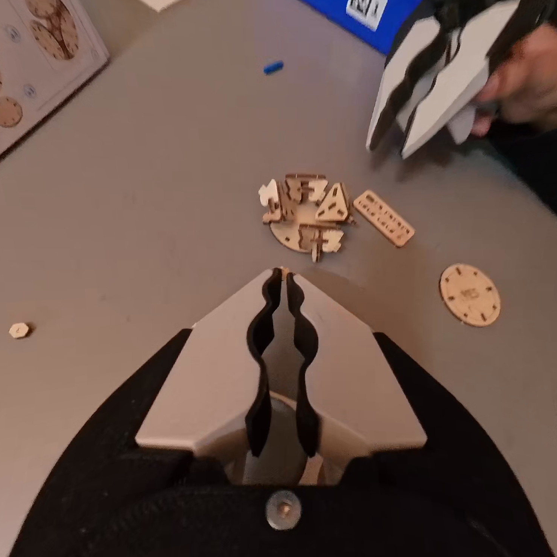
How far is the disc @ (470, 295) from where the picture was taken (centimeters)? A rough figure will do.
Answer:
23cm.
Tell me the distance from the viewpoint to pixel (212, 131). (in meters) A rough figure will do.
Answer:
0.26m.
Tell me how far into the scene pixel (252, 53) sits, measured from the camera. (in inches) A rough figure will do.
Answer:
13in.
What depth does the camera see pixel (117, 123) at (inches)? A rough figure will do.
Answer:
10in.
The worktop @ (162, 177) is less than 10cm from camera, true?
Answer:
No.
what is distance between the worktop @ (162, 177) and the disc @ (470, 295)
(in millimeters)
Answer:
251mm.
